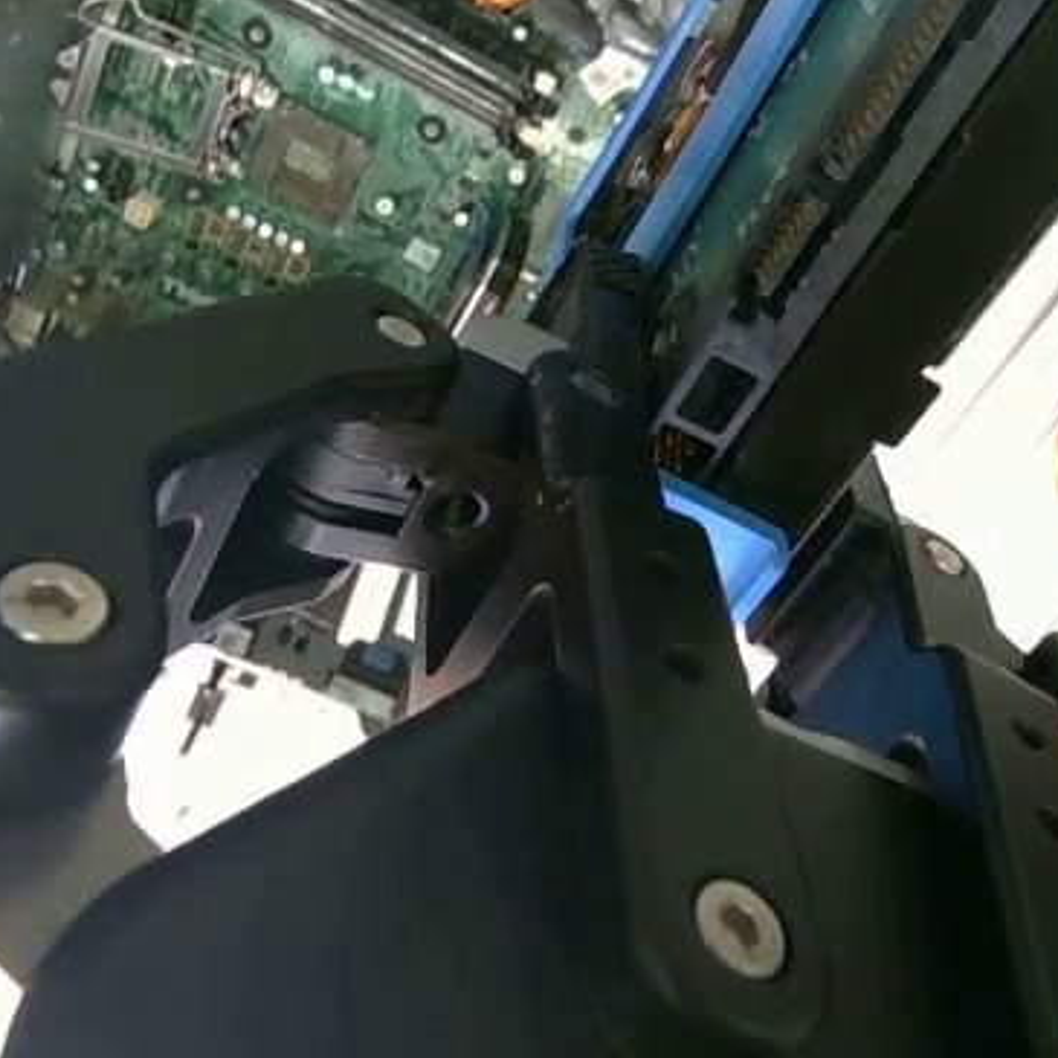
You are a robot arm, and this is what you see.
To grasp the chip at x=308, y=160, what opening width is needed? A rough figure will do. Just about 4 cm.
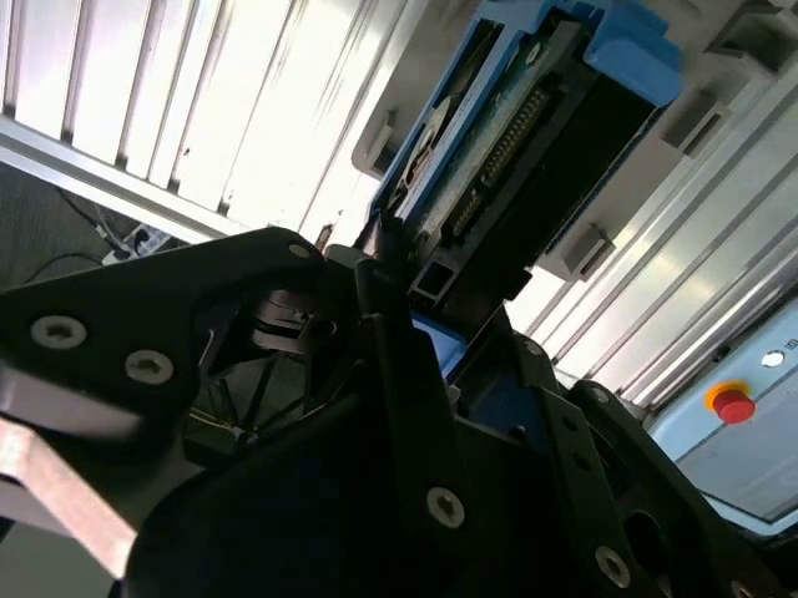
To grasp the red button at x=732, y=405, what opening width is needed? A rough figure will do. Just about 3 cm.
